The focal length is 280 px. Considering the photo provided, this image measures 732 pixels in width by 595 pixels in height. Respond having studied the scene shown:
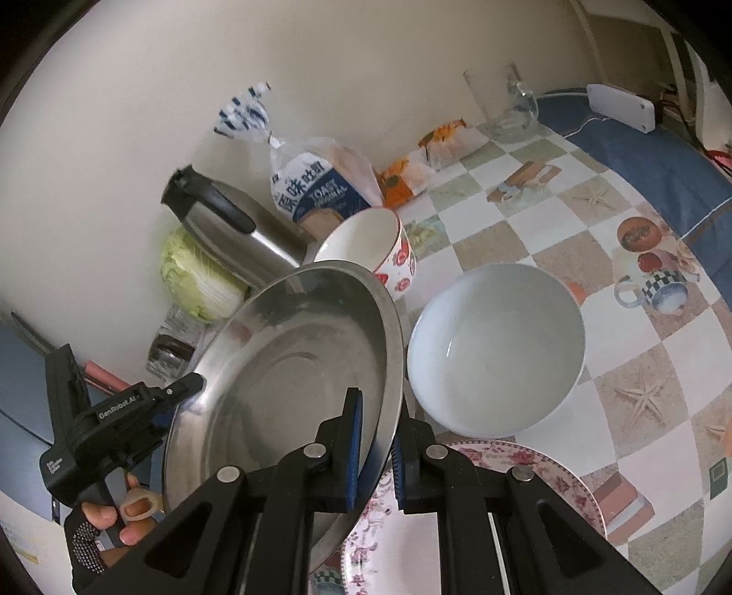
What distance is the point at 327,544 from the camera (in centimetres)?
7.7

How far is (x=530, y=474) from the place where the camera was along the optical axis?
0.062 m

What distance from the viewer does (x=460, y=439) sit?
7.41 inches

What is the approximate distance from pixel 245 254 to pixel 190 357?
1.134 feet

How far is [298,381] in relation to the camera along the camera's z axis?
0.614ft

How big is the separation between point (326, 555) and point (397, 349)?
88 millimetres

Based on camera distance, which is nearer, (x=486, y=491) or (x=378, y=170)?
(x=486, y=491)

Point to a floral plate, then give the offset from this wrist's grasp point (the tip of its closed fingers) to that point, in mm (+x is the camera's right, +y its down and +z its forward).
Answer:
[404, 543], offset (24, 127, 31)

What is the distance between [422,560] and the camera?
146 millimetres

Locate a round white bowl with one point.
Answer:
[497,350]

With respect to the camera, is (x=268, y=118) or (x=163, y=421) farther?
(x=268, y=118)

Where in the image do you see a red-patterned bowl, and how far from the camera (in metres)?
(375, 247), 0.323 metres

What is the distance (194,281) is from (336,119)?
0.387 metres

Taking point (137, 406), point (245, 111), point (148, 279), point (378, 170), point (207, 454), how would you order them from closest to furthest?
point (137, 406), point (207, 454), point (245, 111), point (378, 170), point (148, 279)

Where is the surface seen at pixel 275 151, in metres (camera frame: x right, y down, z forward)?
(-0.138, -0.249, 0.336)

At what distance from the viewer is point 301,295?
0.207 meters

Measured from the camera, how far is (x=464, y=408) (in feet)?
0.559

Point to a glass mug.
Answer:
(503, 101)

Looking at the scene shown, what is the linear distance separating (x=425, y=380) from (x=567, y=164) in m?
0.303

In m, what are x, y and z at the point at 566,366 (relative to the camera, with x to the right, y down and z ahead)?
(0.113, 0.026, 0.133)

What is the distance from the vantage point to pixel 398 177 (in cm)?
35.3

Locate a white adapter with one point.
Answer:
(622, 108)
